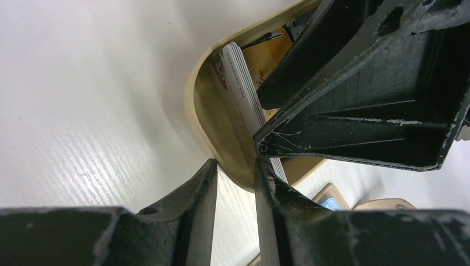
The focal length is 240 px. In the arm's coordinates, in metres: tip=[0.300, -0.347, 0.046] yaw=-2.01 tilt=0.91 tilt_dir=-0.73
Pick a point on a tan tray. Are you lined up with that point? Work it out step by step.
Tan tray: at (206, 113)
Spot straight below the gripper: (232, 162)
Gap right in the picture ≈ -0.015 m
Gap up in the picture ≈ 0.032 m
Picture right, in the arm's axes = (cos(yaw), sin(yaw)) = (cos(-2.01), sin(-2.01)) = (-0.425, -0.905)
Picture up, in the arm's axes = (-sin(yaw), cos(yaw)) = (0.905, -0.425)
Move = gap right × picture right + gap up × picture up = -0.015 × (-0.425, -0.905) + 0.032 × (0.905, -0.425) = (0.035, 0.000) m
Goal = tip + move = (0.300, -0.347) + (0.035, 0.000) = (0.335, -0.347) m
Length of the move = √(0.035² + 0.000²) = 0.035 m
Lined up (within 0.02 m)? 0.035 ≥ 0.02, so no
